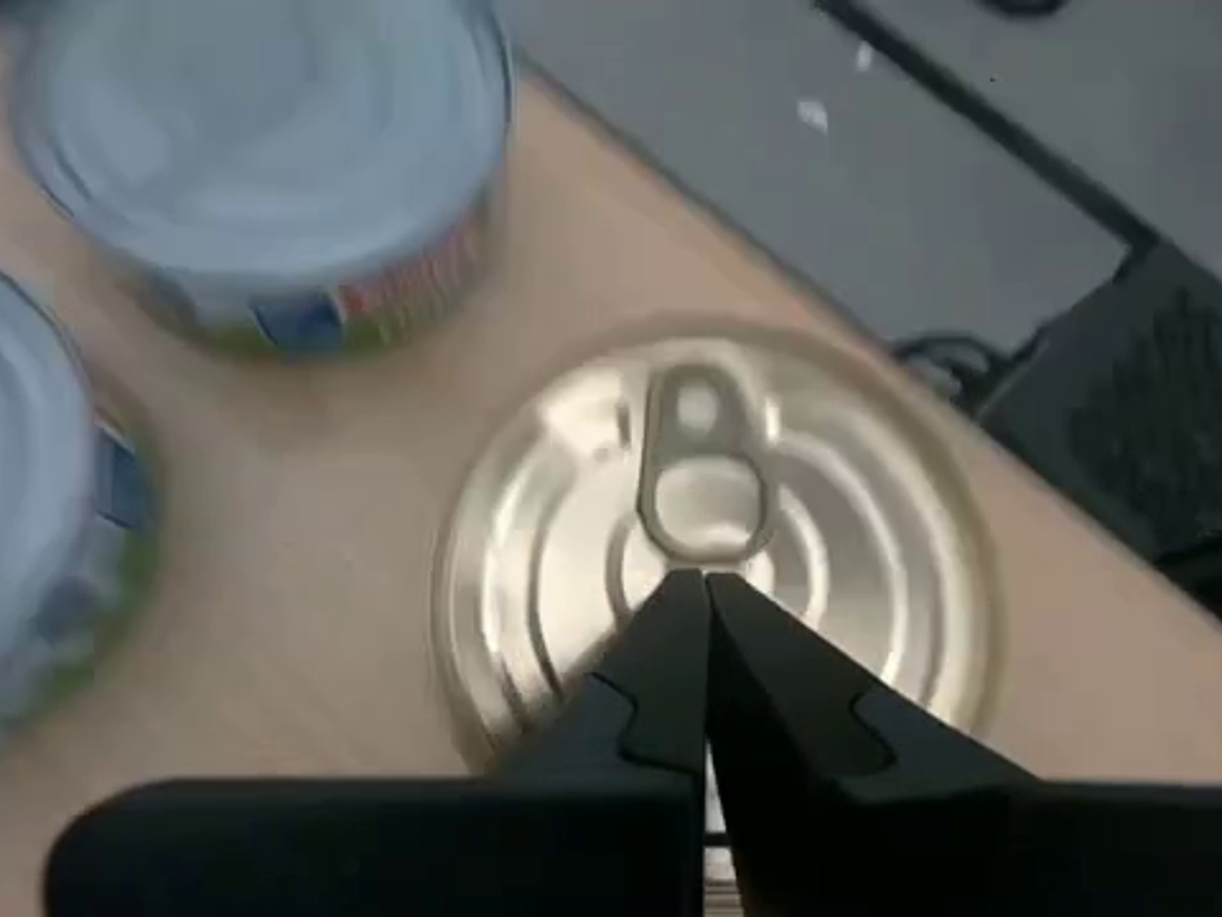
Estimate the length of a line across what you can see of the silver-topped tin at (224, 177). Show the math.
Real size ~ 7.5 cm
Edges: (34, 177), (495, 177)
Size in pixels = 495 - 34 = 461 px
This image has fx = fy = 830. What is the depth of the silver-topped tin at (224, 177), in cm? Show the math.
Depth = focal length * real size / size in pixels = 830 * 7.5 / 461 = 13.5 cm
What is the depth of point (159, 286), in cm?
14.1
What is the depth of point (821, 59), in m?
1.420
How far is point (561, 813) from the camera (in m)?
0.034
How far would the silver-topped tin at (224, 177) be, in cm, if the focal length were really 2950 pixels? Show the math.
Depth = focal length * real size / size in pixels = 2950 * 7.5 / 461 = 48.0 cm
